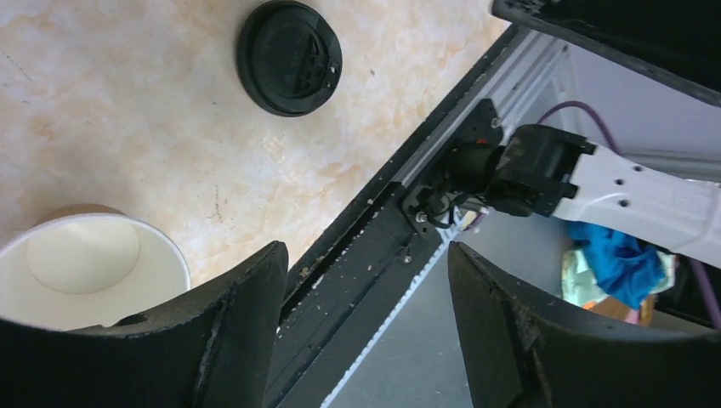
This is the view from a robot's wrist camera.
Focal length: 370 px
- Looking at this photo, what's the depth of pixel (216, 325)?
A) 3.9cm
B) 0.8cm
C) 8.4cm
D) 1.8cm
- C) 8.4cm
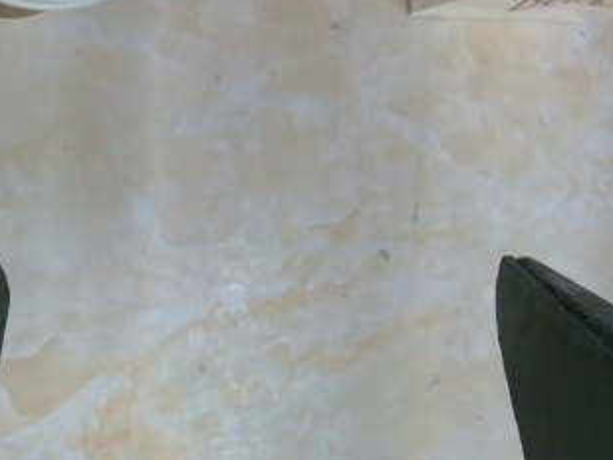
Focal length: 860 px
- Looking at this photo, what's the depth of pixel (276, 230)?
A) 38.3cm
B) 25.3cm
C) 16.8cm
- A) 38.3cm
